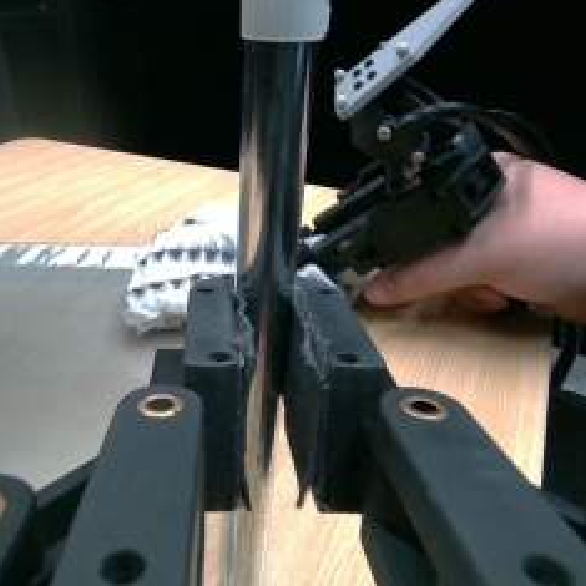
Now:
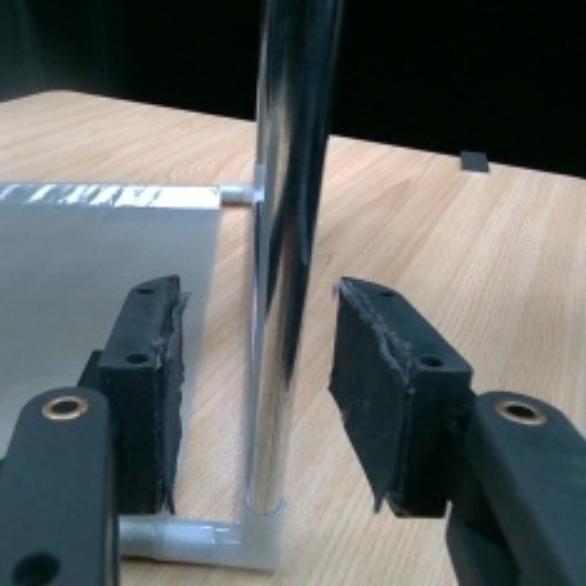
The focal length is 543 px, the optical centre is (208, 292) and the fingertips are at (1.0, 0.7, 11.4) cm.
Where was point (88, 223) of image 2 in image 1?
[78, 286]
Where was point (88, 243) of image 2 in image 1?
[78, 307]
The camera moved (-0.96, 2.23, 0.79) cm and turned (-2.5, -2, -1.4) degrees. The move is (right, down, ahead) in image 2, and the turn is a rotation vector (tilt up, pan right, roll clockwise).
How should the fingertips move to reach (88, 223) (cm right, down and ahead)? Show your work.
Match in image 1: (78, 286)
Lens distortion: small
Corrected for the turn = (78, 286) rotated by (2.5, 2, 1.4) degrees = (98, 259)
Disparity in y = 259 - 223 = 36 px
Pixels from centre = 259 - 292 = -33 px
Depth = (focal length · move down - pixels from centre · move ahead) / disparity = (543 · 2.23 - (-33) · 0.79) / 36 = (1210.89 - (-26.07)) / 36 = 1236.96 / 36 = 34.4 cm
Right of the camera = (x - centre x) · depth / focal length = (88 - 208) · 34.4 / 543 = -7.6 cm
Down from the camera = (y - centre y) · depth / focal length = (223 - 292) · 34.4 / 543 = -4.4 cm
From the fingertips = (right, down, depth) - fingertips = (-7.6, -4.4, 34.4) - (1.0, 0.7, 11.4) = (-8.6, -5.1, 23.0) cm
If I closed now, would that point be between the fingertips? no
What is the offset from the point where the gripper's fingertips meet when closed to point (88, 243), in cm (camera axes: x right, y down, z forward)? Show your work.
Match in image 1: (78, 307)
Lens distortion: small
Corrected for the turn = (78, 307) rotated by (2.5, 2, 1.4) degrees = (98, 280)
Disparity in y = 280 - 243 = 37 px
Pixels from centre = 280 - 292 = -12 px
Depth = (focal length · move down - pixels from centre · move ahead) / disparity = (543 · 2.23 - (-12) · 0.79) / 37 = (1210.89 - (-9.48)) / 37 = 1220.37 / 37 = 33.0 cm
Right of the camera = (x - centre x) · depth / focal length = (88 - 208) · 33.0 / 543 = -7.3 cm
Down from the camera = (y - centre y) · depth / focal length = (243 - 292) · 33.0 / 543 = -3.0 cm
From the fingertips = (right, down, depth) - fingertips = (-7.3, -3.0, 33.0) - (1.0, 0.7, 11.4) = (-8.3, -3.7, 21.6) cm
If I closed now, would that point be between the fingertips? no
